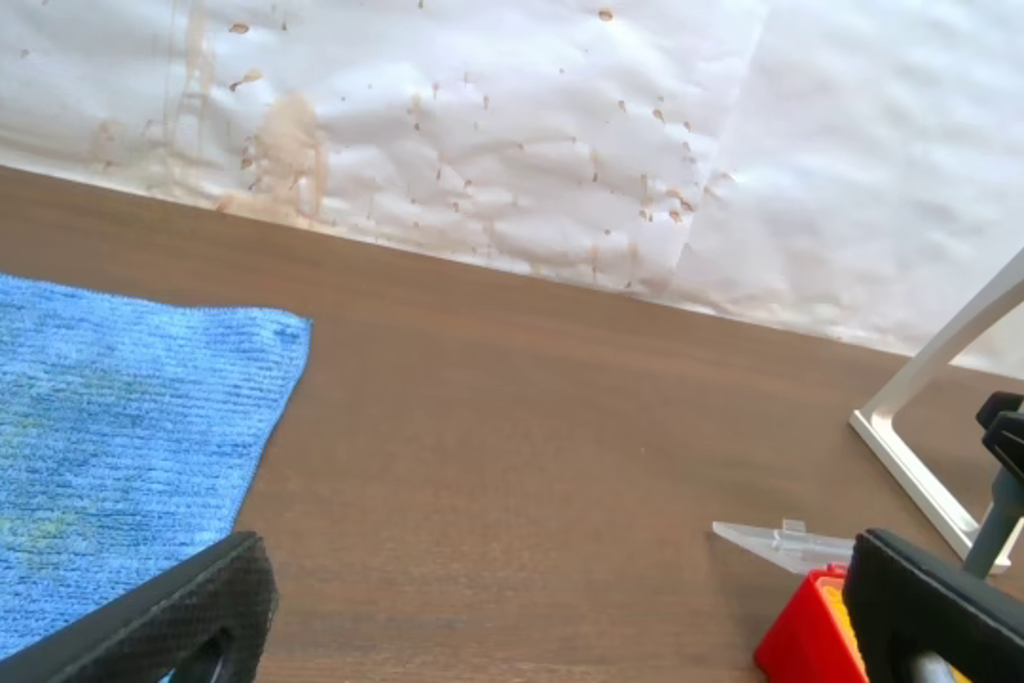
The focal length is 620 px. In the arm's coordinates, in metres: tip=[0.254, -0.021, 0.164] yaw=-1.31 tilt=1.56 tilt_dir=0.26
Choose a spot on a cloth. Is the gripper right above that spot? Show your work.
Cloth: pixel (122, 391)
Going straight down, the gripper lands: below the picture
Gap right in the picture ≈ -0.206 m
Gap up in the picture ≈ 0.199 m
Picture right, in the arm's axes = (cos(yaw), sin(yaw)) = (cos(-1.31), sin(-1.31)) = (0.258, -0.966)
Picture up, in the arm's axes = (-sin(yaw), cos(yaw)) = (0.966, 0.258)
Move = gap right × picture right + gap up × picture up = -0.206 × (0.258, -0.966) + 0.199 × (0.966, 0.258) = (0.139, 0.250) m
New position = tip + move = (0.254, -0.021) + (0.139, 0.250) = (0.393, 0.229) m
Distance to move = √(0.139² + 0.250²) = 0.286 m
Lined up (within 0.02 m)? 0.286 ≥ 0.02, so no
